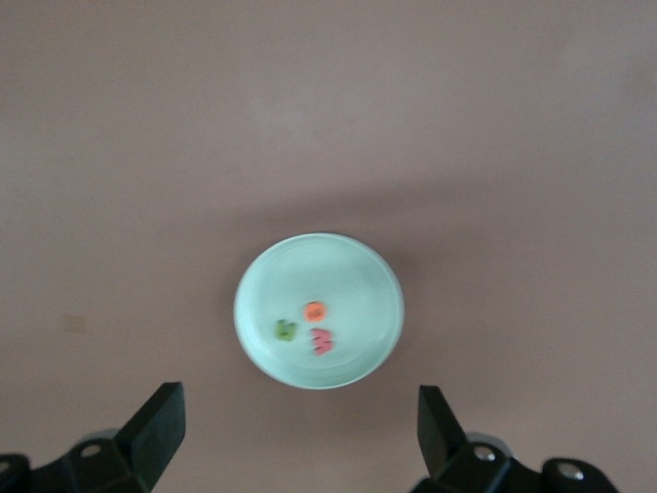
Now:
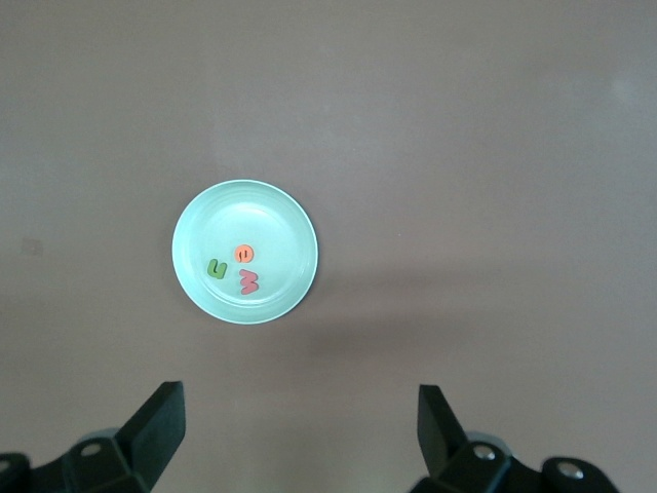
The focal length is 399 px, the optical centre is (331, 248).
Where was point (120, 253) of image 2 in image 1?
[172, 319]
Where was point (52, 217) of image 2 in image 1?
[90, 285]
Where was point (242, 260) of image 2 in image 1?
[313, 318]
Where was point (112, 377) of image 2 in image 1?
[177, 449]
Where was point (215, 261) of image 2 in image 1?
[281, 322]
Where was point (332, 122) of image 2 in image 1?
[410, 154]
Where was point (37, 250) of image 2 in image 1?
[78, 322]
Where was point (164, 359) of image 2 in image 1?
[233, 428]
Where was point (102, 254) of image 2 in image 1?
[151, 322]
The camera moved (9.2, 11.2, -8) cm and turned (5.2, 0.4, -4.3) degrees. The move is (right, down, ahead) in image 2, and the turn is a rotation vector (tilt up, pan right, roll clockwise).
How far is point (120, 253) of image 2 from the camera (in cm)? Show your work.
Same point in image 1: (172, 319)
Lens distortion: small
Without the rotation = (172, 319) rotated by (-5.2, -0.4, 4.3) degrees = (159, 345)
Disparity in y = 345 - 253 = 92 px
Pixels from centre = 345 - 248 = 97 px
Depth = (focal length × move down - pixels from centre × move ahead) / disparity = (399 × 11.2 - 97 × (-8)) / 92 = (4468.8 - (-776)) / 92 = 5244.8 / 92 = 57.0 cm
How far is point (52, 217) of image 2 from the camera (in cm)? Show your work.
Same point in image 1: (90, 285)
Lens distortion: small
Without the rotation = (90, 285) rotated by (-5.2, -0.4, 4.3) degrees = (80, 303)
Disparity in y = 303 - 217 = 86 px
Pixels from centre = 303 - 248 = 55 px
Depth = (focal length × move down - pixels from centre × move ahead) / disparity = (399 × 11.2 - 55 × (-8)) / 86 = (4468.8 - (-440)) / 86 = 4908.8 / 86 = 57.1 cm
